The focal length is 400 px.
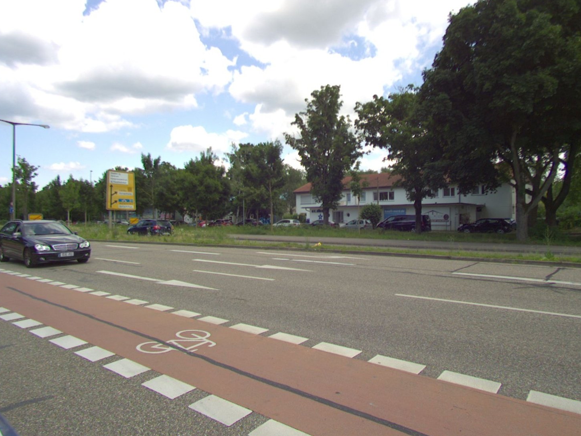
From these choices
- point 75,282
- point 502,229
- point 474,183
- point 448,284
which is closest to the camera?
point 448,284

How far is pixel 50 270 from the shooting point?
470 inches

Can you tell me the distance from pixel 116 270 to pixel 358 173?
66.9 ft

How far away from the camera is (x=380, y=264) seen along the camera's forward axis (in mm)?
11752

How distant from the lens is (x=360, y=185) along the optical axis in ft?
94.2

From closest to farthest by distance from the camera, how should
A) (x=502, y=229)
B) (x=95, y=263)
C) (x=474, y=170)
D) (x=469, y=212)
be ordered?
(x=95, y=263)
(x=474, y=170)
(x=502, y=229)
(x=469, y=212)

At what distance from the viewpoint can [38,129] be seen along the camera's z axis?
3834cm

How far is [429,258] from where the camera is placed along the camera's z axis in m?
13.0

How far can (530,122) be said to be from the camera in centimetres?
2063

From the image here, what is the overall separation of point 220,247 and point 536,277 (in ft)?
43.9

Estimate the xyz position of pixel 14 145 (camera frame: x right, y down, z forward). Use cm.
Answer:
(-2493, -638, 3665)

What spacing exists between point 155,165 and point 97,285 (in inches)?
1618

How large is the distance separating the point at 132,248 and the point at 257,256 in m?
8.66

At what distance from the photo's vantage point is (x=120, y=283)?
30.5 ft

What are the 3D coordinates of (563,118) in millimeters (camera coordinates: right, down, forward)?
(13326, -4702, 18966)

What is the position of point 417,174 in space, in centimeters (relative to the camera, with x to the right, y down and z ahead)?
(985, -323, 3036)

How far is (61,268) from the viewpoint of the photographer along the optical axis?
12261 mm

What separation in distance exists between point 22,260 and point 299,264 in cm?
866

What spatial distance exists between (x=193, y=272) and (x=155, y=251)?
26.0 ft

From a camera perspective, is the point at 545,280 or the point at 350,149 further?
the point at 350,149

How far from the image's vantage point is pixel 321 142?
133ft

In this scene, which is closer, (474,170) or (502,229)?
(474,170)

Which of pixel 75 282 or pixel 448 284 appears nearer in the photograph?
pixel 448 284
